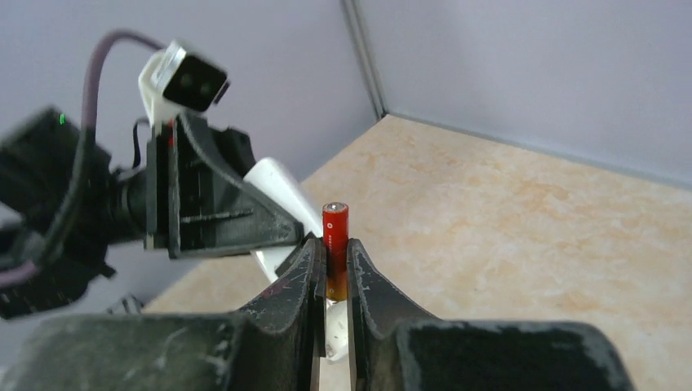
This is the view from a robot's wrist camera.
Estimate depth: point column 617, row 247. In cm, please. Round it.
Answer:
47 cm.
distance from camera to point column 412, row 249 in cm? Round it.
Answer:
The camera is 57 cm from point column 412, row 249.
how far is point column 617, row 247 from point column 73, row 168 in real life
In cm, please. Round it.
Answer:
The distance is about 60 cm.
What's the camera's distance to point column 503, row 27 in cm? Round it.
Answer:
Point column 503, row 27 sits about 58 cm away.
Is point column 544, row 109 less than 130 cm out from the lens? (yes/no)
Answer:
yes
Tell me the depth offset from point column 124, row 186 to point column 573, row 27. In cm, please. Round it.
Answer:
Roughly 24 cm.
Quick one: depth of point column 73, row 168 in cm? Round it.
Answer:
Maybe 24 cm.
